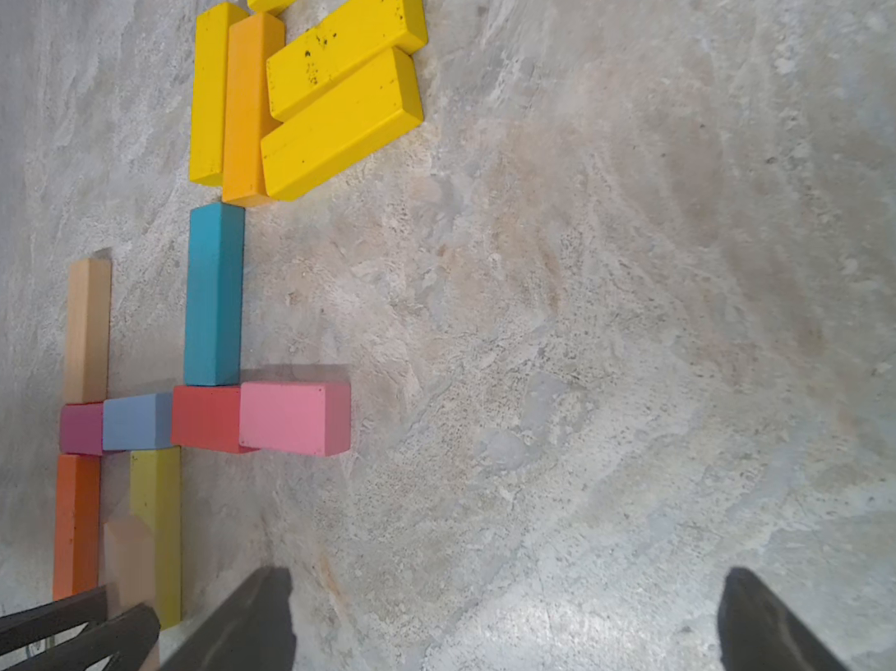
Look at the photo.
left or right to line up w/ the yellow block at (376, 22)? My answer: left.
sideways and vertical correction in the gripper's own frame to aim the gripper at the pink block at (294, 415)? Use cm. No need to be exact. The gripper should go 9cm to the left and 8cm down.
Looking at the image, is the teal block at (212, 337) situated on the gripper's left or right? My answer: left.
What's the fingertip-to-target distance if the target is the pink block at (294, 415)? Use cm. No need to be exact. The pink block at (294, 415) is 18cm away.
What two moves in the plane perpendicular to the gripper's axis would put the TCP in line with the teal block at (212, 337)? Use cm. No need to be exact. In gripper coordinates, pointing the fingers straight at the teal block at (212, 337) calls for a shift of 15cm to the left and 7cm down.
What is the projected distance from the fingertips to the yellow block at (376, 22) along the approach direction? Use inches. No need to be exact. Approximately 8in.
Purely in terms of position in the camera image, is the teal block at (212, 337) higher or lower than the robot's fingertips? In the camera image, the teal block at (212, 337) appears higher than the robot's fingertips.
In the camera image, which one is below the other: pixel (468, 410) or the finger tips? In the camera image, the finger tips are below pixel (468, 410).
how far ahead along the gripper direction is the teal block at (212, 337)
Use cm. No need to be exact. The teal block at (212, 337) is 18cm ahead.
